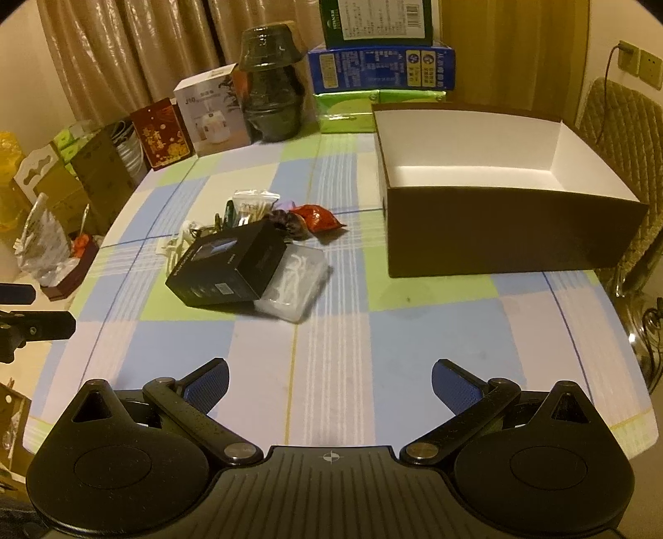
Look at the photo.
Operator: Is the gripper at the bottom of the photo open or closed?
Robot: The gripper is open, with its two jaws held apart.
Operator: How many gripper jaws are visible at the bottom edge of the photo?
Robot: Two jaws.
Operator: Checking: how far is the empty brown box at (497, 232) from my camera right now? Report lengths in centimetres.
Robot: Around 26.7 centimetres.
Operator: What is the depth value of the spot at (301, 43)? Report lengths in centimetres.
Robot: Estimated at 46.8 centimetres.
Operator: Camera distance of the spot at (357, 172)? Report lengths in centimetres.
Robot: Roughly 47.4 centimetres.
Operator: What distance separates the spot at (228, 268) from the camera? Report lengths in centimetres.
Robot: It's about 27.1 centimetres away.
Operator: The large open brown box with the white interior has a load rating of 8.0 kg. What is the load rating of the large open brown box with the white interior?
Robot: 8.0 kg
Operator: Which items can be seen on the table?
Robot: The table holds a large open brown box, a small black box, a clear plastic container, a red packet, a dark lidded jar, and several other boxes and packets.
